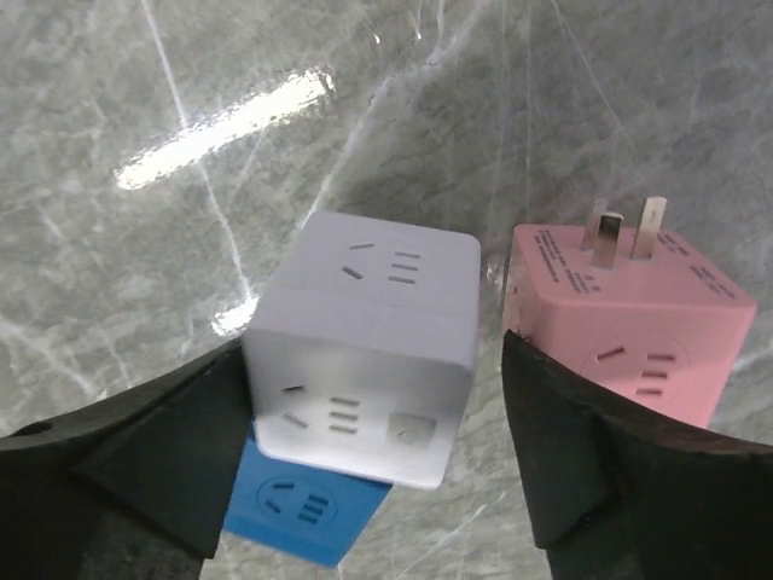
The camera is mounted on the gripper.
the pink cube @ (629,326) distance from lens ... 0.13 m.
the blue cube @ (302,508) distance from lens ... 0.18 m.
the white cube @ (364,351) distance from lens ... 0.12 m.
width of the white cube @ (364,351) ... 0.06 m.
